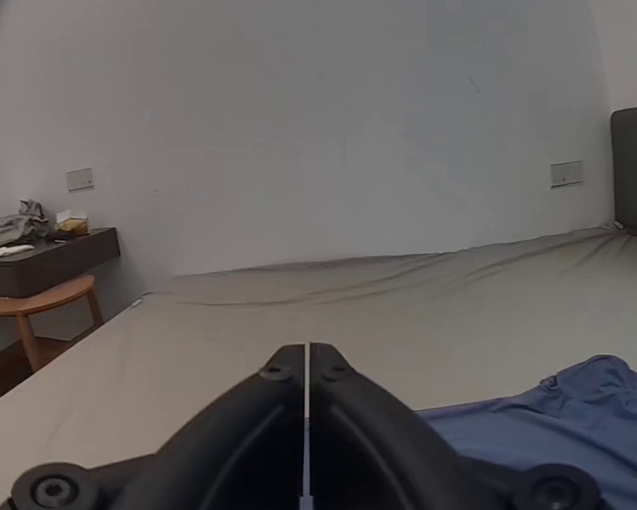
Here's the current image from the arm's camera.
**Question:** how far is it point 432,168 to point 330,306
[A] 4.8 ft
[B] 2.2 ft
**Answer:** [B] 2.2 ft

**Question:** What's the distance to point 181,288 from the camera position?
[A] 2.9 ft
[B] 4.4 ft
**Answer:** [B] 4.4 ft

**Question:** What's the distance to point 83,370 from the camera position?
[A] 5.5 ft
[B] 2.5 ft
[C] 1.2 ft
**Answer:** [B] 2.5 ft

**Question:** What is the depth value of point 227,58?
[A] 2.5 ft
[B] 1.6 ft
[C] 1.0 ft
[D] 4.1 ft
**Answer:** [D] 4.1 ft

**Question:** Check: point 330,306 nearer than 8 ft to camera?
[A] No
[B] Yes
**Answer:** [B] Yes

